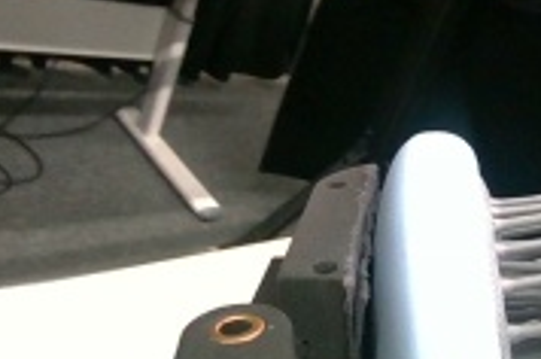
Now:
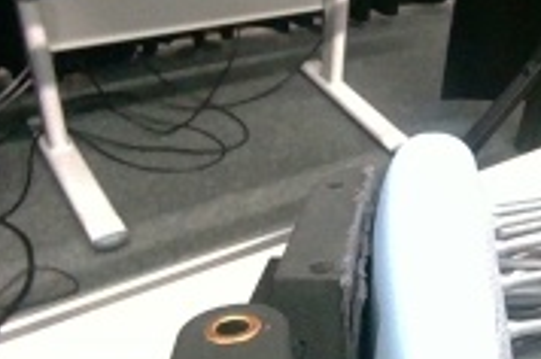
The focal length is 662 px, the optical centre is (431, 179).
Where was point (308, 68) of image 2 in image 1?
[124, 115]
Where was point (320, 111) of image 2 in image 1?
[128, 160]
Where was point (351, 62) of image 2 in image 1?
[172, 118]
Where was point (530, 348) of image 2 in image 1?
moved
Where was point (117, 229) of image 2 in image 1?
out of view
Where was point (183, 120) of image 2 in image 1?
out of view
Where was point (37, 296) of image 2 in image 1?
out of view
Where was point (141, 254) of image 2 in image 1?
out of view
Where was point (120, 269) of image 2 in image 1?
out of view
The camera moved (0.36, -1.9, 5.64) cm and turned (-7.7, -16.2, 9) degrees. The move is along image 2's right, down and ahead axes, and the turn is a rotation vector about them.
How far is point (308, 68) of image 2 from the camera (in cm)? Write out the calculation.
Same point in image 1: (124, 115)
Lens distortion: small
Without the rotation = (124, 115) rotated by (7.7, 16.2, -9) degrees = (314, 65)
Shift in x = 314 − 308 = 6 px, too small to triangulate
Depth by eye ≈ 194.4 cm
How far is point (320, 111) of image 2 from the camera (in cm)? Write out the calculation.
Same point in image 1: (128, 160)
Lens distortion: small
Without the rotation = (128, 160) rotated by (7.7, 16.2, -9) degrees = (325, 105)
Shift in y = 105 − 111 = -6 px, too small to triangulate
Depth by eye ≈ 180.6 cm
